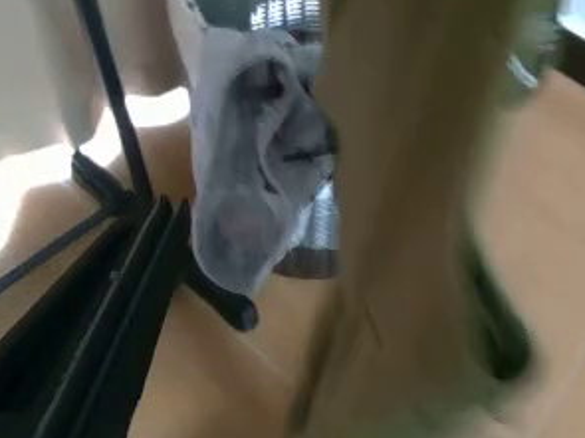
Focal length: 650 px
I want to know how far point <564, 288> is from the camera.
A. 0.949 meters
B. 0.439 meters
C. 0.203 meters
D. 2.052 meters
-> A
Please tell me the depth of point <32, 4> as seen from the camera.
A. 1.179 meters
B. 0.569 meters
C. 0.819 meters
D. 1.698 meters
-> C
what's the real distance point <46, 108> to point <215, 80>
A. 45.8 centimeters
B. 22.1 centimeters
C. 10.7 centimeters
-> A
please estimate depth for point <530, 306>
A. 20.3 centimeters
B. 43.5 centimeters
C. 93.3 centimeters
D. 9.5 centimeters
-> C
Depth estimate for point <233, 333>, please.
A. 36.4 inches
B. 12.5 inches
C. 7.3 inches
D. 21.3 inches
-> A
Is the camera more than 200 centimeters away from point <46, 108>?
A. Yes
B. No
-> B
